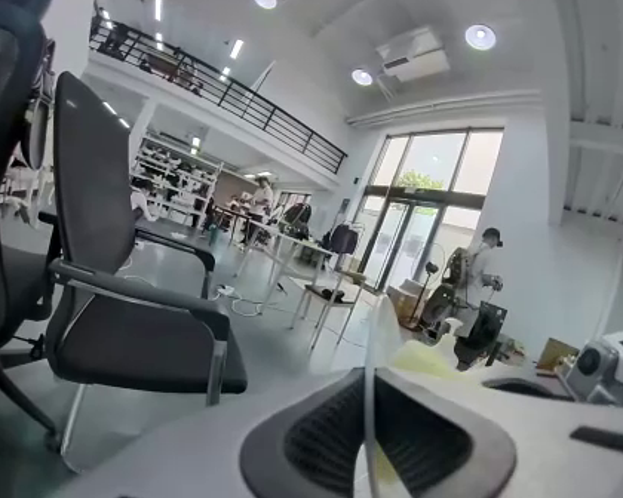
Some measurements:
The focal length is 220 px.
Relative to pixel [200, 341], pixel [353, 267] is further back by 16.7 feet.
The plate at [368, 397] is at a depth of 0.3 feet.
Taking depth into account, pixel [528, 203] and the plate at [368, 397] are 14.0 feet apart.
Going straight from pixel [438, 85] to pixel [353, 267] covers 16.4 feet.
The range from the camera to pixel [522, 266] is 8.0 feet.
From the viewpoint of this photo, pixel [331, 338] is 6.6 feet away.
Between pixel [331, 338] and pixel [230, 73], the distance is 19.3 feet.
The camera sees pixel [438, 85] at a depth of 13.1 feet.
